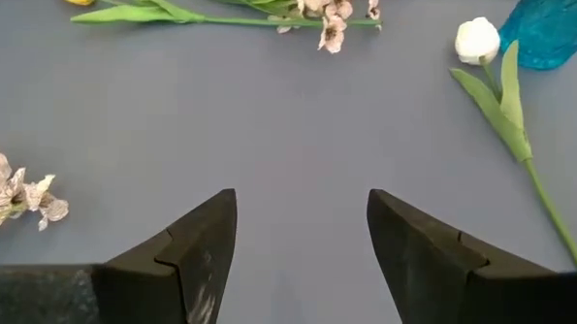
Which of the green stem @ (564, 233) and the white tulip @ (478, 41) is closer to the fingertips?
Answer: The green stem.
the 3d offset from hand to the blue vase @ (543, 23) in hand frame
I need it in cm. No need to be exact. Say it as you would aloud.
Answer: Twenty-one centimetres to the right / six centimetres up / eighteen centimetres forward.
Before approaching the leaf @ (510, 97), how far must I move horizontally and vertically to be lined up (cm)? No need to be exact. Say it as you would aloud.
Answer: Seventeen centimetres to the right / one centimetre up.
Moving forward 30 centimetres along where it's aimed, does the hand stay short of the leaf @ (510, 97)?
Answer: No.
